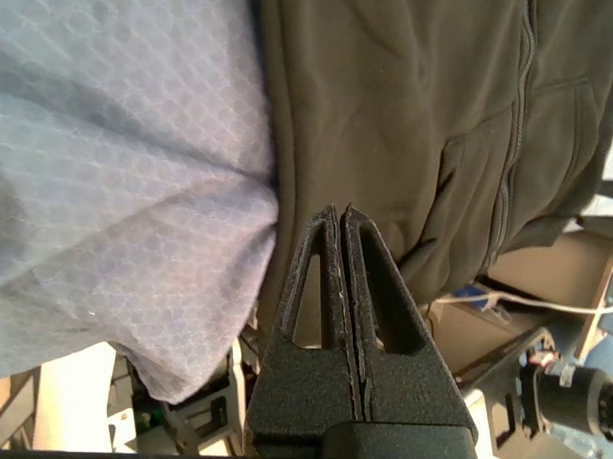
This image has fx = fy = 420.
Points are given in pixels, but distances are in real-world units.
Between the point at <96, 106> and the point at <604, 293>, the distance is 144 cm.
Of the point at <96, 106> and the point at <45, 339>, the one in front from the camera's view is the point at <96, 106>.
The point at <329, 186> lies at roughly 22 cm from the camera.
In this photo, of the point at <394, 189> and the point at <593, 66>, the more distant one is the point at <593, 66>.
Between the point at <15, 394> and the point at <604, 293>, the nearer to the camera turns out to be the point at <15, 394>.
